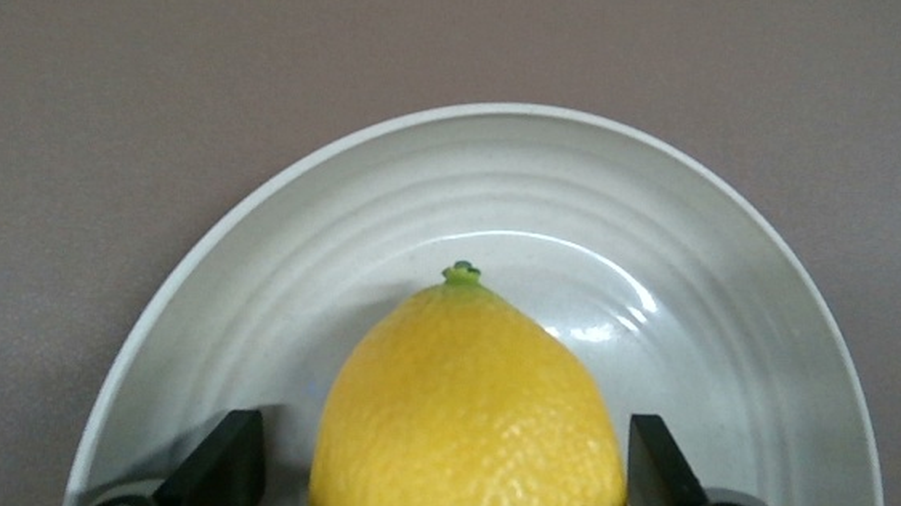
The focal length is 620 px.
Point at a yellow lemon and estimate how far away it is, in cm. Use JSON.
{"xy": [468, 442], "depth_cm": 10.2}
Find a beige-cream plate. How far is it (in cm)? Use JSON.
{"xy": [497, 138], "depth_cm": 16.2}
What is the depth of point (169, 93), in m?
0.161
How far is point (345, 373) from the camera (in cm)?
12.2
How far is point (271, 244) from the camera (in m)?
0.143
